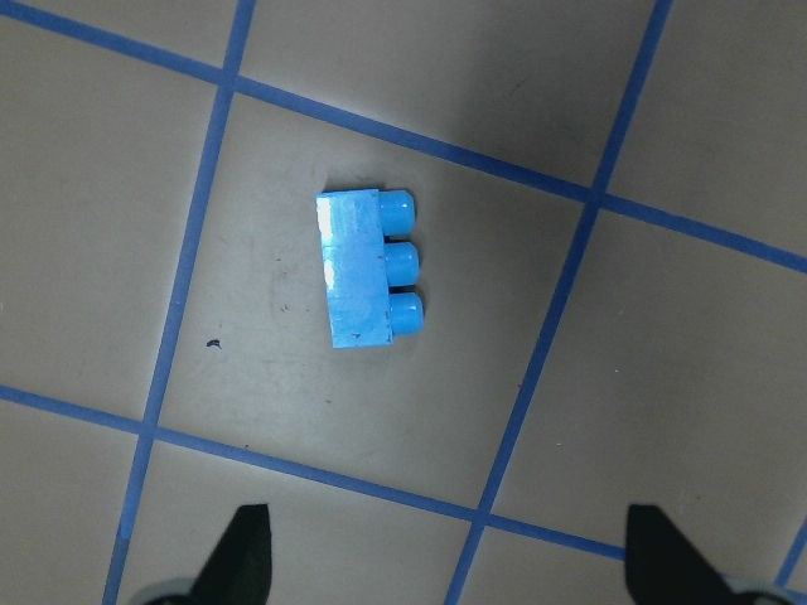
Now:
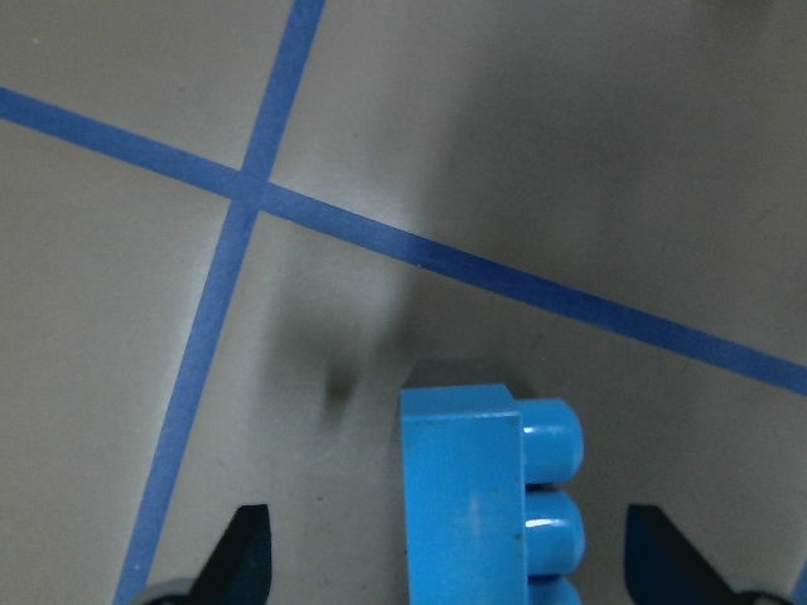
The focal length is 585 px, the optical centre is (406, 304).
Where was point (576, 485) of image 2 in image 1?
[422, 246]
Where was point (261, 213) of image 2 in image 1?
[236, 93]
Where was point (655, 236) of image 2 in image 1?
[455, 99]
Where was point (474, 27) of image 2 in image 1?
out of view
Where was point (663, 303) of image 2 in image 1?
[463, 137]
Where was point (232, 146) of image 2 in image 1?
[216, 54]
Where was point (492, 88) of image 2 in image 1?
[359, 17]
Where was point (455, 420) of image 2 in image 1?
[343, 194]
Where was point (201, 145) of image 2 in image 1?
[199, 54]
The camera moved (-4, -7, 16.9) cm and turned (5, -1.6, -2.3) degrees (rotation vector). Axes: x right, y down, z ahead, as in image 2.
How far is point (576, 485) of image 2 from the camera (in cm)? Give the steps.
Same point in image 1: (422, 246)
Lens distortion: small
With the camera's turn undone = (422, 246) rotated by (-5, 1.6, 2.3) degrees = (440, 298)
Disparity in y = 298 - 485 = -187 px
Pixels from centre = 298 - 304 = -6 px
Depth = (focal length * move down - pixels from centre * move ahead) / disparity = (585 * (-7) - (-6) * 16.9) / (-187) = (-4095 - (-101.4)) / (-187) = -3993.6 / (-187) = 21.4 cm
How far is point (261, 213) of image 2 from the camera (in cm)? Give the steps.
Same point in image 1: (236, 93)
Lens distortion: small
With the camera's turn undone = (236, 93) rotated by (-5, 1.6, 2.3) degrees = (265, 144)
Disparity in y = 144 - 213 = -69 px
Pixels from centre = 144 - 304 = -160 px
Depth = (focal length * move down - pixels from centre * move ahead) / disparity = (585 * (-7) - (-160) * 16.9) / (-69) = (-4095 - (-2704)) / (-69) = -1391 / (-69) = 20.2 cm
